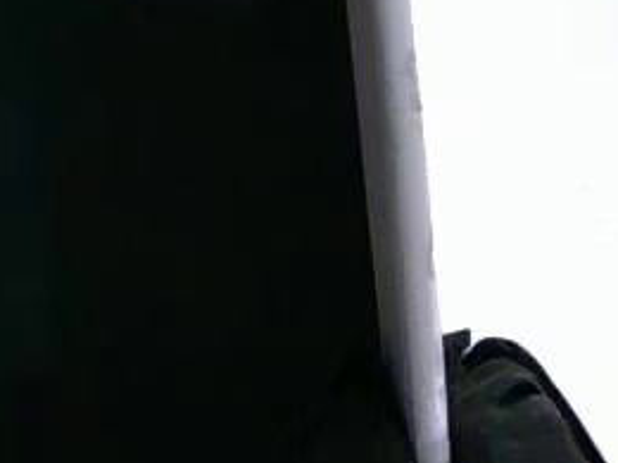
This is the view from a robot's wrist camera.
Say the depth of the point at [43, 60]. Approx. 156 mm
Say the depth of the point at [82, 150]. Approx. 150 mm
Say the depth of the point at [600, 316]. Approx. 151 mm
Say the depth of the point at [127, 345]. Approx. 141 mm
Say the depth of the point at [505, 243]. Approx. 150 mm
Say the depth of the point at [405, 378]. Approx. 76 mm
